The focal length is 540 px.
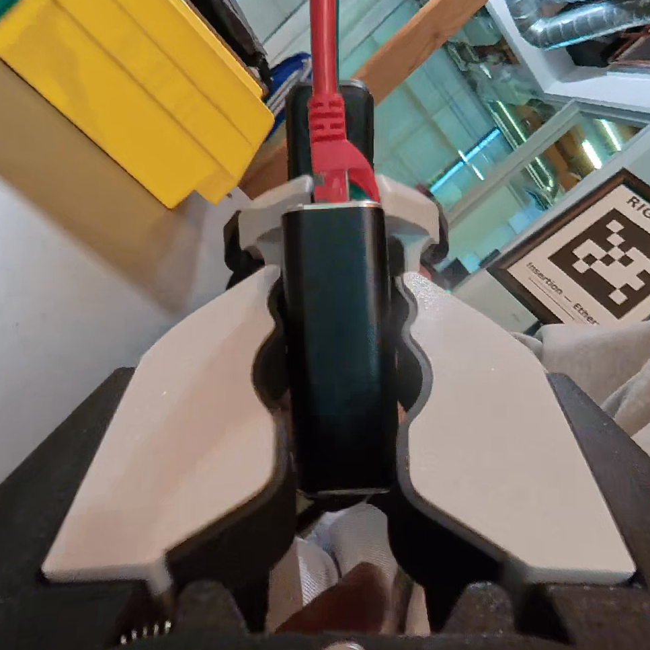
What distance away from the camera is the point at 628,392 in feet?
1.194

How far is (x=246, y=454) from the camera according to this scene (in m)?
0.079

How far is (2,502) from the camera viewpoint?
0.242ft

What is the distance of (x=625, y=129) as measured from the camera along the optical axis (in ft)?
12.243

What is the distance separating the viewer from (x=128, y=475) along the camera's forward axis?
77mm

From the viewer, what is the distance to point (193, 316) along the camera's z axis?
10.8 centimetres

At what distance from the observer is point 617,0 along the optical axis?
123.30 inches
